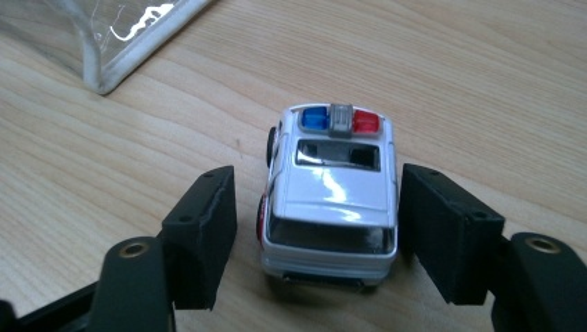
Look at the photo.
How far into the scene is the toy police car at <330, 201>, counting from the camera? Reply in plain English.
Estimated at 0.075 m.
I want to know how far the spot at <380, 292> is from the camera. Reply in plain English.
Close to 0.097 m.
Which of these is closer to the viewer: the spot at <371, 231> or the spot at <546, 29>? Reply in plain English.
That's the spot at <371, 231>.
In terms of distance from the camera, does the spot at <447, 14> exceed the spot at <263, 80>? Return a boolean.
true
